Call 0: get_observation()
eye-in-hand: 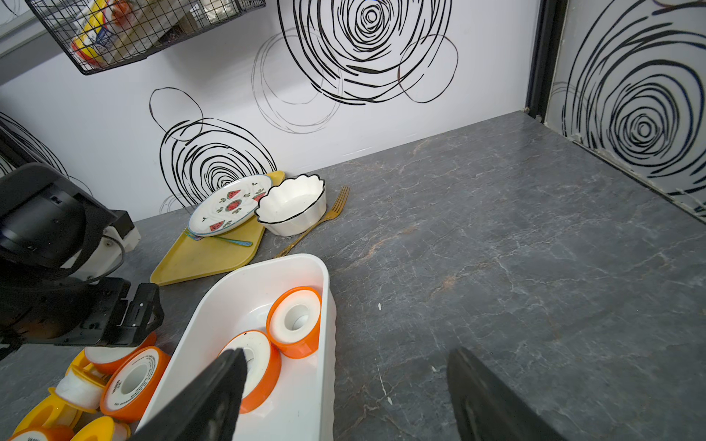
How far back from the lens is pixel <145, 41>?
In this image, the depth of pixel <145, 41> is roughly 367 mm.
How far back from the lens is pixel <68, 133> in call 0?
The camera depth at pixel <68, 133> in call 0 is 624 mm.
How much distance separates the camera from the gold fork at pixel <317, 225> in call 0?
The depth of the gold fork at pixel <317, 225> in call 0 is 444 mm.
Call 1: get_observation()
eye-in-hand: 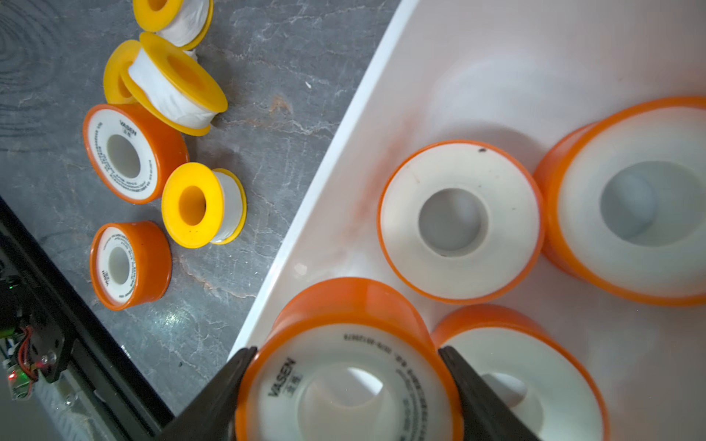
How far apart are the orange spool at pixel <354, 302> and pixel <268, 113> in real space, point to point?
From the orange spool at pixel <354, 302> to pixel <268, 113> it is 156 mm.
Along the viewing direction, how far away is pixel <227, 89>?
Pixel <227, 89> has a depth from the camera of 196 mm.
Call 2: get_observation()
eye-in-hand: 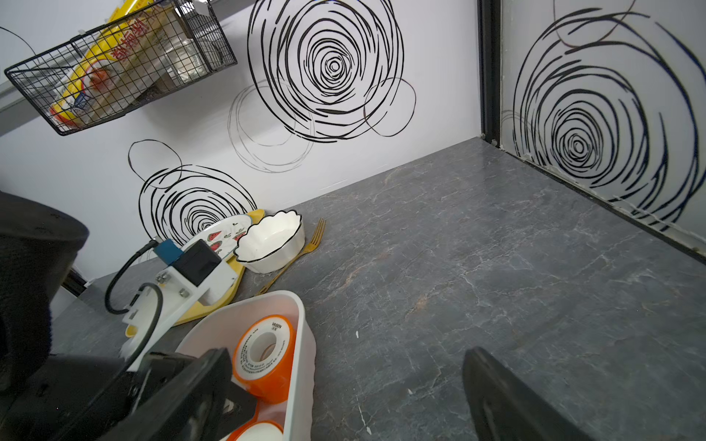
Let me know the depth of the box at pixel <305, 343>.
The box at pixel <305, 343> is at a depth of 249 mm.
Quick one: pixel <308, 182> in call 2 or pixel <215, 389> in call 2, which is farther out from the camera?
When pixel <215, 389> in call 2 and pixel <308, 182> in call 2 are compared by camera distance, the farther is pixel <308, 182> in call 2.
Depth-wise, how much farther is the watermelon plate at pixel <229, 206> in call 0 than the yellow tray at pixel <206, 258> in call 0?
The depth of the watermelon plate at pixel <229, 206> in call 0 exceeds that of the yellow tray at pixel <206, 258> in call 0 by 116 mm.
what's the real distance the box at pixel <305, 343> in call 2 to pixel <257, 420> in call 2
The Euclidean distance from the box at pixel <305, 343> in call 2 to pixel <257, 420> in call 2 measures 93 mm.
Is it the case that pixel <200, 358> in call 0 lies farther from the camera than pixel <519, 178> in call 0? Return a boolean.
False
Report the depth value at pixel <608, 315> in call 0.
The range from the camera to pixel <608, 315> in call 0 is 219 mm.
